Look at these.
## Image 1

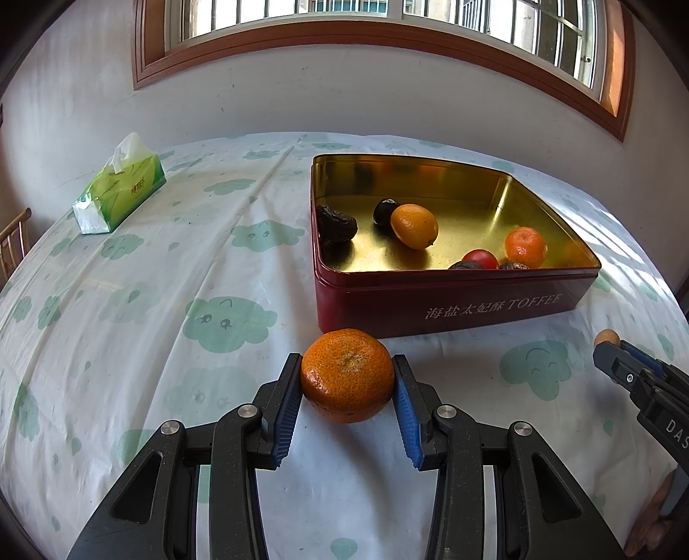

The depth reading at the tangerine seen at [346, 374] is 4 in.
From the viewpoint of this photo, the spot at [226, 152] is 16 in away.
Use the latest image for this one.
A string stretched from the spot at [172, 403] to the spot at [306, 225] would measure 7 in.
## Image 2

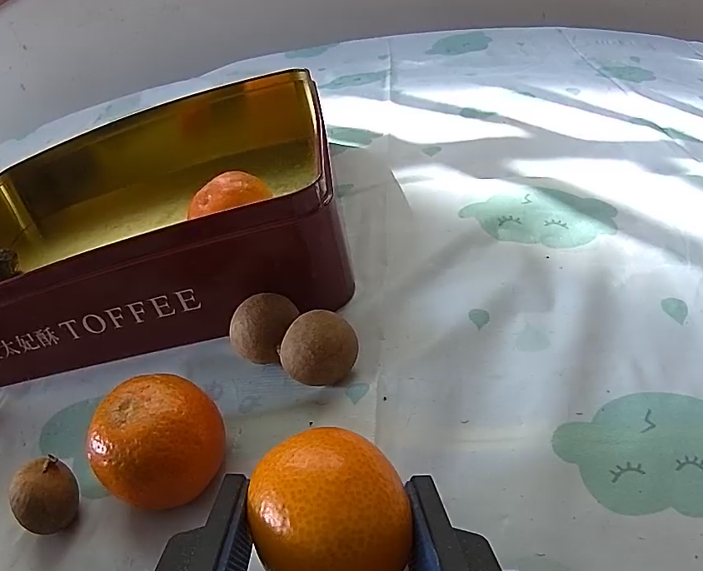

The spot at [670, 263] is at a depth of 7 in.
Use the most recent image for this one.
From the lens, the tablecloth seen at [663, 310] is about 6 in away.
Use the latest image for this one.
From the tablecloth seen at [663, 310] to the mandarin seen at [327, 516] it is 6 in.
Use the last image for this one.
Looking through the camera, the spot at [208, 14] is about 24 in away.
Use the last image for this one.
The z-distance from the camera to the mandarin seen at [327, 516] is 4 in.
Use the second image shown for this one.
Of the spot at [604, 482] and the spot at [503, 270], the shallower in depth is the spot at [604, 482].
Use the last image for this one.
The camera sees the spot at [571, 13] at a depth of 22 in.
